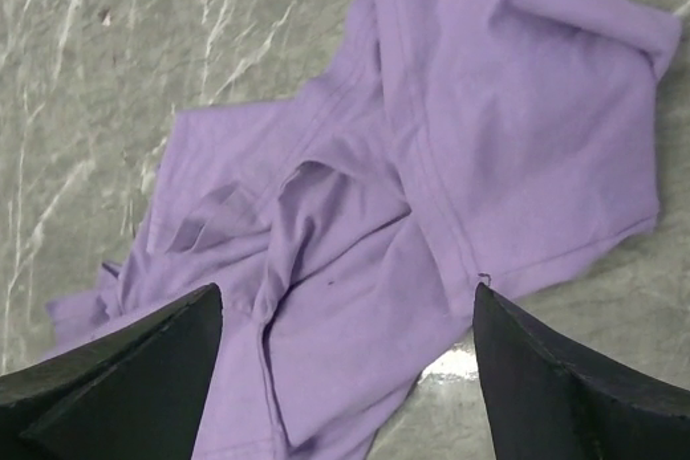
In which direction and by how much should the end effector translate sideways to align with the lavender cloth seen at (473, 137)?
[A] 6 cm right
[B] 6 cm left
A

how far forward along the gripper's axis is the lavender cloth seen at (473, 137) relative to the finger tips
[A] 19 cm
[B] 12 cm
B

